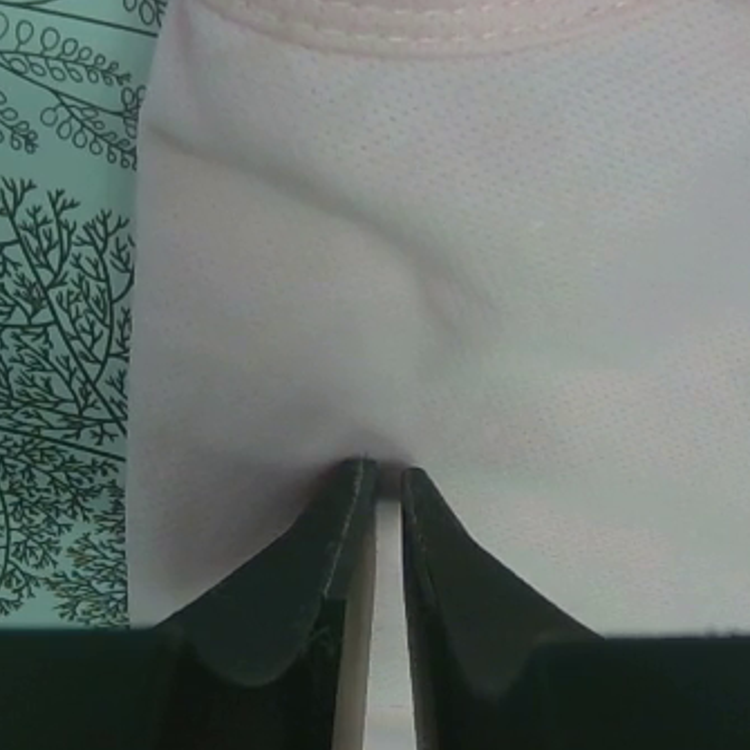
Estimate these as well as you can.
What's the remaining forward stroke to the pink t-shirt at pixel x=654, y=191? Measure in inches. -> The gripper's remaining advance to be level with the pink t-shirt is 1.0 in.
To center the gripper on the pink t-shirt, go left or right? -> To bring the tool in line with the pink t-shirt, nudge it right.
